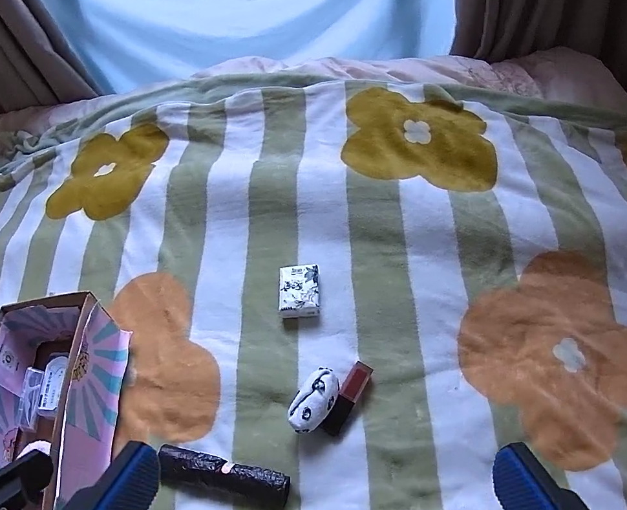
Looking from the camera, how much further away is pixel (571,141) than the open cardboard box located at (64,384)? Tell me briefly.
27.2 cm more distance.
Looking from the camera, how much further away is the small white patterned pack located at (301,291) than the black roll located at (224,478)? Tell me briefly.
12.7 cm more distance.
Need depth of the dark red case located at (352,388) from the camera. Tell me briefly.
That's 39.9 cm.
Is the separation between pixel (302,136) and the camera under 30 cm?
no
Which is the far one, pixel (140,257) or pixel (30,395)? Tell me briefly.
Pixel (140,257) is the more distant one.
